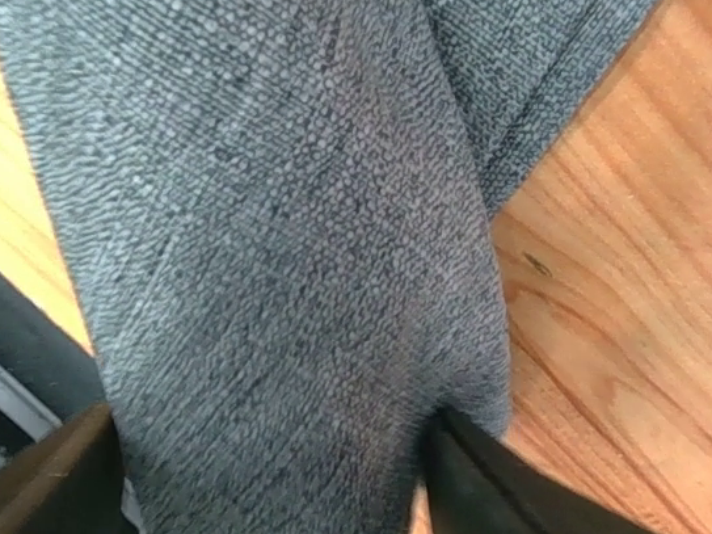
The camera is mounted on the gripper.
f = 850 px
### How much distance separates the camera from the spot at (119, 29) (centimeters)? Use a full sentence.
The z-distance from the camera to the spot at (119, 29) is 9.8 cm.

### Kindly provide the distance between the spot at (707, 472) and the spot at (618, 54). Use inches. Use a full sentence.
The spot at (618, 54) lies at a distance from the spot at (707, 472) of about 3.0 in.

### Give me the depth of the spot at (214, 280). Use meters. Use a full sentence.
Seen from the camera, the spot at (214, 280) lies at a depth of 0.109 m.

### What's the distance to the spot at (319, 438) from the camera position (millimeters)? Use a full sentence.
The range from the camera to the spot at (319, 438) is 116 mm.

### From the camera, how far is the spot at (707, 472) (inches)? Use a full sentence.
Measured from the camera, the spot at (707, 472) is 6.1 in away.

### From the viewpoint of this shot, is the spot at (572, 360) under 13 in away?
yep

